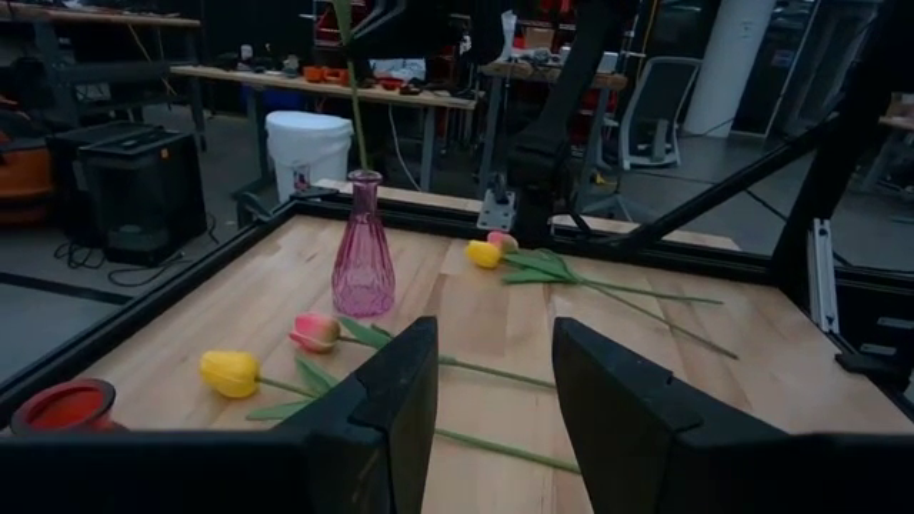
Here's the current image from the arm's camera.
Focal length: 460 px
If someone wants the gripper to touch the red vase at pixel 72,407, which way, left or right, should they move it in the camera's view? left
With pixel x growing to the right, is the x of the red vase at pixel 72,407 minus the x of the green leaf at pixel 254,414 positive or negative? negative
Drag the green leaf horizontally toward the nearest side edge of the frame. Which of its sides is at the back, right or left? right
